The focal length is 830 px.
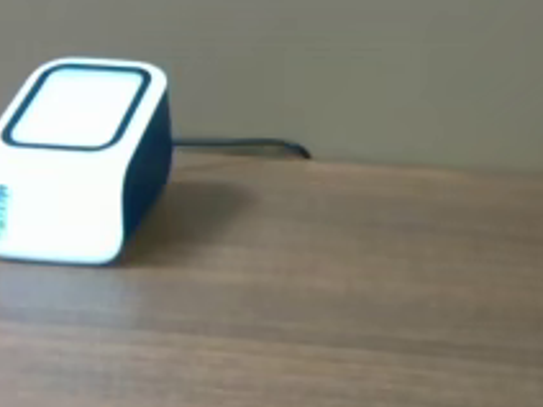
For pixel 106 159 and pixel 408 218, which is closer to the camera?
pixel 106 159

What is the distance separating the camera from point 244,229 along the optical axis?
55.8 cm

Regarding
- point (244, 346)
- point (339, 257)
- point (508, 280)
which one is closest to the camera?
point (244, 346)

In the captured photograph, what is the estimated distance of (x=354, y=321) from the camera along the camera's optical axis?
45.3cm

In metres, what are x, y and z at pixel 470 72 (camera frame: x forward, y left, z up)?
(0.602, -0.147, 0.097)

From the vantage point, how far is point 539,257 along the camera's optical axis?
50.2cm

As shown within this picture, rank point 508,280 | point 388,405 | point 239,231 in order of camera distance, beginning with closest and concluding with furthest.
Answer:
point 388,405, point 508,280, point 239,231

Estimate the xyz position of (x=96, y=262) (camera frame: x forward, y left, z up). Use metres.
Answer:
(0.520, 0.098, -0.034)

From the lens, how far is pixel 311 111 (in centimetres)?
64.7

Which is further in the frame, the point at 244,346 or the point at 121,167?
the point at 121,167

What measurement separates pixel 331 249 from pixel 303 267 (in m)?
0.027

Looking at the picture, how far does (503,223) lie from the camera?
548 millimetres

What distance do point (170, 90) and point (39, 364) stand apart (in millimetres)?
283

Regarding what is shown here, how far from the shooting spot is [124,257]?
53.1cm

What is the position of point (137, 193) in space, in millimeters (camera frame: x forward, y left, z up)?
(527, 76, 6)

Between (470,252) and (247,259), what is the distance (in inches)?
5.40

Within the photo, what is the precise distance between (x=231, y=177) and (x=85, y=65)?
0.127 m

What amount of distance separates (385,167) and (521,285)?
0.188 m

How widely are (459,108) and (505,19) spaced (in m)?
0.077

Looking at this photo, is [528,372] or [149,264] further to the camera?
[149,264]

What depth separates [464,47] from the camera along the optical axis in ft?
1.949

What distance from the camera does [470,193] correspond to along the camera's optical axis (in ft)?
1.943

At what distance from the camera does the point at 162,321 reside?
1.532 feet
